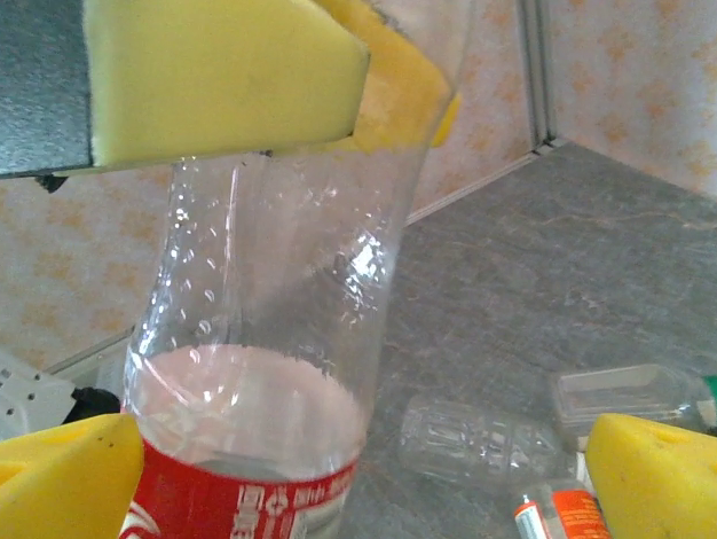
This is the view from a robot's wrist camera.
### Out of pixel (670, 500) and pixel (526, 190), which is closer in?
pixel (670, 500)

### How far away from the viewer does pixel (203, 16) sit (centimetres)? No need to be exact.
about 6 cm

### For this photo, is pixel (100, 516) or pixel (62, 405) closer to the camera?
pixel (100, 516)

### What's the distance from my viewpoint to pixel (213, 53) (centimetres)? No need to be exact.
about 6 cm

